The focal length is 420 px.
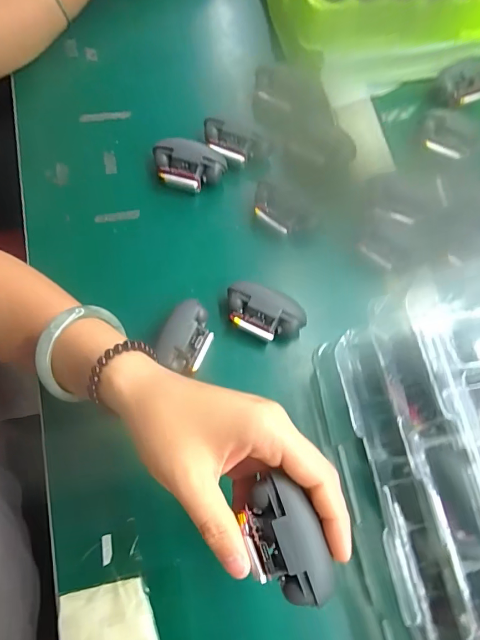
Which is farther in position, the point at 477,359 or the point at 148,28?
the point at 148,28

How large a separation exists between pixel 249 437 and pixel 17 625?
0.212m

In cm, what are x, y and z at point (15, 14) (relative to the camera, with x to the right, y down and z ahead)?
(-21.1, -26.9, 42.3)

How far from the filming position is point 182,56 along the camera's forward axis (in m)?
0.471

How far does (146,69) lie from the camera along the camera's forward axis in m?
0.462

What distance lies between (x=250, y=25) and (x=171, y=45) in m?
0.081

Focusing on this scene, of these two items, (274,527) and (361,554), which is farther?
(361,554)

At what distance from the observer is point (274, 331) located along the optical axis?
0.336 meters

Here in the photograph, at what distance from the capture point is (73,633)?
239 mm

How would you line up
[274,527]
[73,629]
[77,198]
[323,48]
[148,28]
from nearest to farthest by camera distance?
[274,527], [73,629], [77,198], [323,48], [148,28]

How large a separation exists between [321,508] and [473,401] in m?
0.117

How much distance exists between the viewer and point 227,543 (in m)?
0.181

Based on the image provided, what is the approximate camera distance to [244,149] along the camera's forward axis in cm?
40.3

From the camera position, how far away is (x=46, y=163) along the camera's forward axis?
0.398 m

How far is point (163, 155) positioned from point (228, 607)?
14.48 inches

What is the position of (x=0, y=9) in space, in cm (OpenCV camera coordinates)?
(-22.1, -26.9, 41.6)

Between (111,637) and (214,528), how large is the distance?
5.92 inches

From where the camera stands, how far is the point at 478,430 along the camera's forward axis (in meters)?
0.238

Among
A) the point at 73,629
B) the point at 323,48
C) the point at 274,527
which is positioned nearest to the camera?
the point at 274,527

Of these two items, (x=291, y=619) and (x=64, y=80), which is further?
(x=64, y=80)

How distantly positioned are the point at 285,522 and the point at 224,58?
0.447m

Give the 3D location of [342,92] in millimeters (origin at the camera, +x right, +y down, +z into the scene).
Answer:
(91, -202, 450)

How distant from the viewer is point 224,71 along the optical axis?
45.9cm
